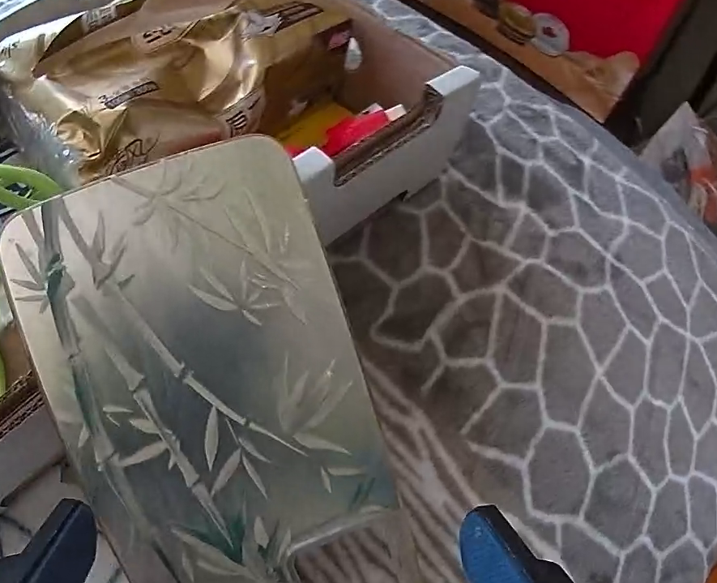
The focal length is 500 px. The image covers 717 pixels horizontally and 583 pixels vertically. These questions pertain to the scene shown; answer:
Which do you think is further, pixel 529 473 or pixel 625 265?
pixel 625 265

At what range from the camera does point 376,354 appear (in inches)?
7.24

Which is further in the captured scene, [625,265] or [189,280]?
[625,265]

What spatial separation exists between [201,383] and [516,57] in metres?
0.654

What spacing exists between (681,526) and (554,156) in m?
0.194

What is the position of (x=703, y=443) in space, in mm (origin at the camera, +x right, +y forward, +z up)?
(172, 193, -64)

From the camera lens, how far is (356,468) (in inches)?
4.80

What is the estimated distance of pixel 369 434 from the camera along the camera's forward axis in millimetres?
124

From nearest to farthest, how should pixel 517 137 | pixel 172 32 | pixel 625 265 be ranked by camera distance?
pixel 172 32, pixel 625 265, pixel 517 137

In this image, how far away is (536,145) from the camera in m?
0.253

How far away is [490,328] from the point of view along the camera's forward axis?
0.197 m

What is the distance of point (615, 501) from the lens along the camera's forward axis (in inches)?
6.81

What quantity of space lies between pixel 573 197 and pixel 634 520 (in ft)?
0.514

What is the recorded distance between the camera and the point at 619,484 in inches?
6.95

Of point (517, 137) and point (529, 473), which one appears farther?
point (517, 137)

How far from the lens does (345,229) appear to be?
19.1cm

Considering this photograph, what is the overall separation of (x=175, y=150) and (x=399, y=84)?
9.9cm

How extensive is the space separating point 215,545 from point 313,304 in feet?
0.211

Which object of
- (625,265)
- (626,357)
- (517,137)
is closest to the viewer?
(626,357)

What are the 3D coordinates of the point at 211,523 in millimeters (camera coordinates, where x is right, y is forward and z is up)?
(-35, 107, -56)

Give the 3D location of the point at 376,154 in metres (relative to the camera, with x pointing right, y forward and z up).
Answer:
(0.007, 0.162, 0.046)

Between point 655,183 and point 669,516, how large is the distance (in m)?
0.205

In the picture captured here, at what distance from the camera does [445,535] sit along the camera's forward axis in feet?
0.514
